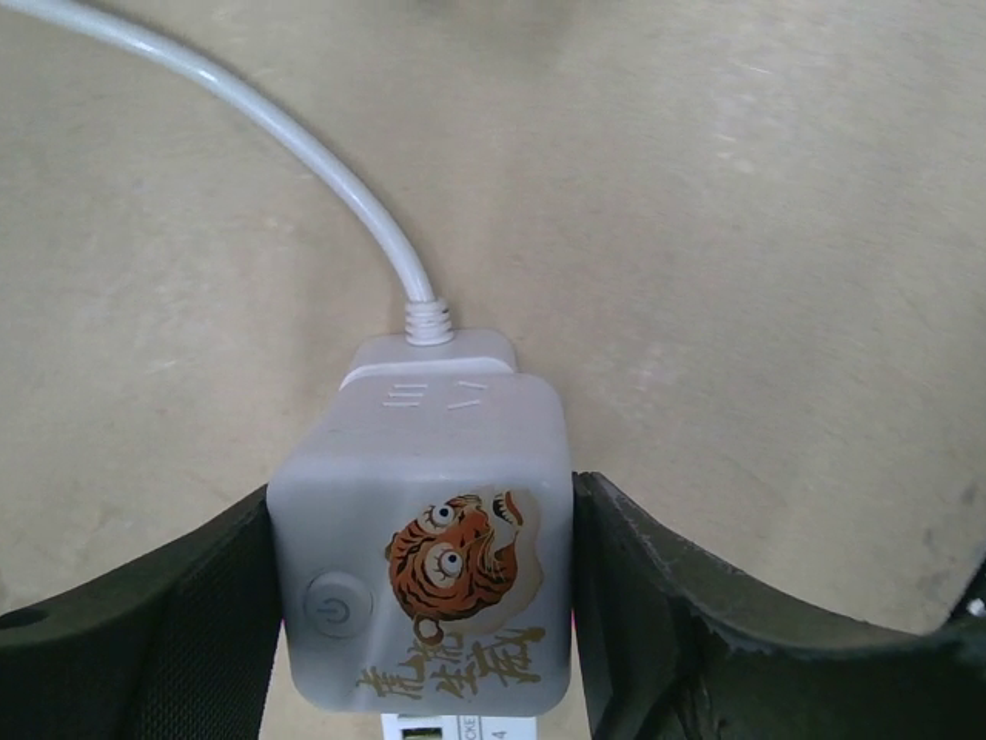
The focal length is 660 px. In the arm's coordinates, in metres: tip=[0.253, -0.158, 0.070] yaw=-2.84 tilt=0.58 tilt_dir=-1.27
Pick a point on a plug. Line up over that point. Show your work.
Plug: pixel (419, 492)
Spot straight below the gripper: (441, 484)
Offset right in the picture ≈ -0.003 m
Offset up in the picture ≈ 0.011 m
Picture right, in the arm's axes = (cos(yaw), sin(yaw)) = (cos(-2.84), sin(-2.84)) = (-0.955, -0.297)
Picture up, in the arm's axes = (-sin(yaw), cos(yaw)) = (0.297, -0.955)
Move = offset right × picture right + offset up × picture up = -0.003 × (-0.955, -0.297) + 0.011 × (0.297, -0.955) = (0.006, -0.010) m
Goal = tip + move = (0.253, -0.158) + (0.006, -0.010) = (0.259, -0.168) m
Length of the move = √(0.006² + (-0.010)²) = 0.012 m
Lined up already (within 0.02 m)? 0.012 < 0.02, so yes
